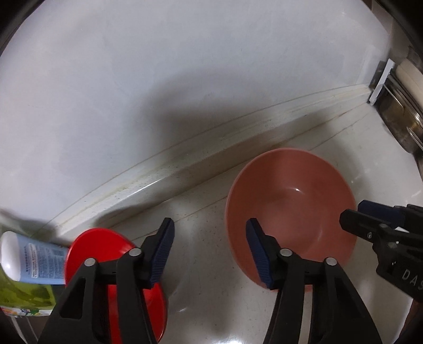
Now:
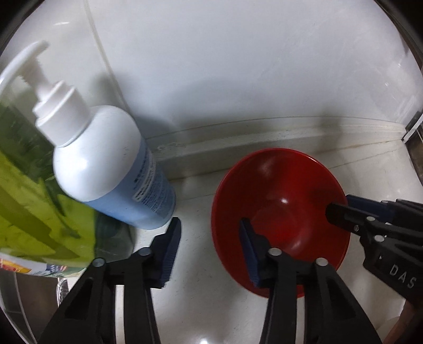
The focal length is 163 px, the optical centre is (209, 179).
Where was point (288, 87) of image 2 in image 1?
[72, 176]
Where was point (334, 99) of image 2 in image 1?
[136, 143]
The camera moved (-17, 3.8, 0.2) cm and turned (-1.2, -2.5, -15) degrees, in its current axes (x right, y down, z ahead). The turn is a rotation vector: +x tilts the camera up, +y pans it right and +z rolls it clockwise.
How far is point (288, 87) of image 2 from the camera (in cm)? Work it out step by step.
Same point in image 1: (72, 176)
Lens distortion: too large to triangulate
Estimated depth ≈ 10.3 cm
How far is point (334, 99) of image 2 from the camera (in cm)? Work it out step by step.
Same point in image 1: (136, 143)
Lens distortion: too large to triangulate
Estimated depth ≈ 11.3 cm
